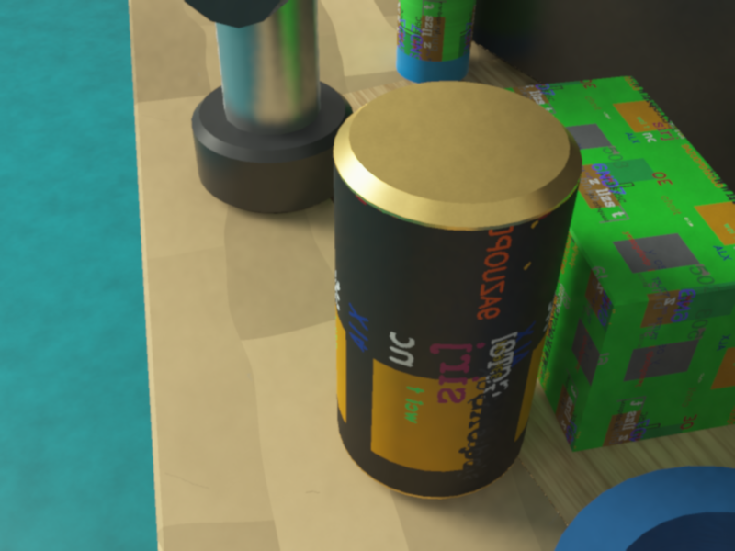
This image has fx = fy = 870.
* **the can at x=446, y=279 camera distance:** 22.0 centimetres
* **deeper of point x=292, y=222 and the box at x=638, y=275:** Point x=292, y=222
* **camera-to-point x=124, y=297 distance:** 141.8 centimetres
* **point x=541, y=402 depth estimate:** 32.1 centimetres
* **camera-to-point x=523, y=350 distance:** 24.9 centimetres
* **the box at x=638, y=275 → the can at x=446, y=279 length:** 7.7 centimetres
* **depth reading for point x=45, y=378:** 128.8 centimetres
* **depth to point x=409, y=471:** 27.7 centimetres
